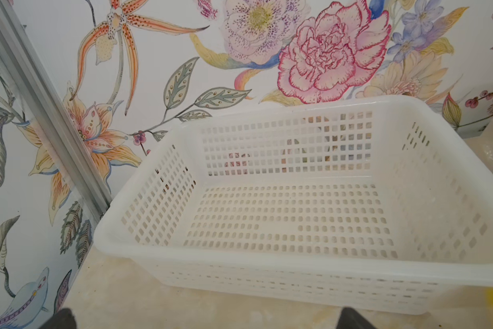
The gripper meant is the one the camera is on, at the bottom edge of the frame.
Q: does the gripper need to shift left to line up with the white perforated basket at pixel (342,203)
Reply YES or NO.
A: NO
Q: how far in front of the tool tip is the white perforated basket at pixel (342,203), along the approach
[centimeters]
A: 24.4 cm
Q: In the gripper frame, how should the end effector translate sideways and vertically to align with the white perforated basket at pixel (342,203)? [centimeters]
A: right 18.3 cm; down 11.0 cm
